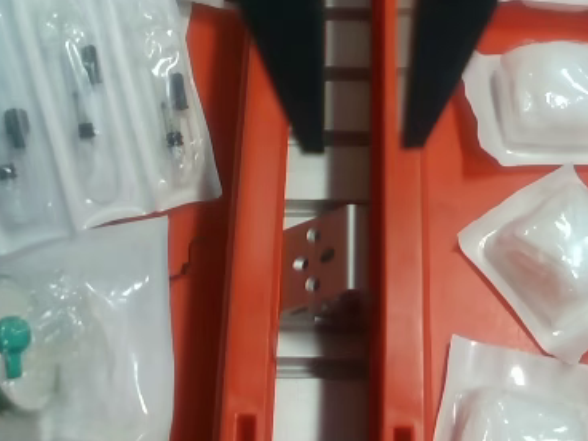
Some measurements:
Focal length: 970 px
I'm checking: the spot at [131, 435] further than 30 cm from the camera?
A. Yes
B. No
A. Yes
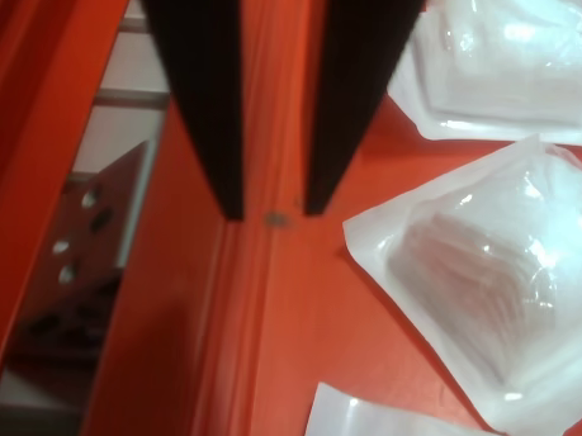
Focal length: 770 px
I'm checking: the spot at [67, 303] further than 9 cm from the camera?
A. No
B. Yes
B. Yes
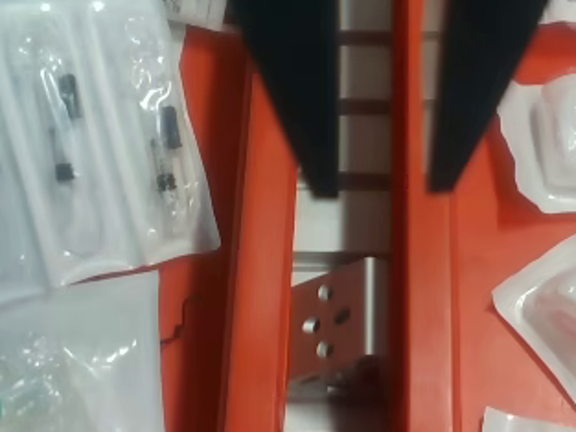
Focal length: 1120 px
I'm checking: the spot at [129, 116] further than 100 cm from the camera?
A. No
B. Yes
A. No
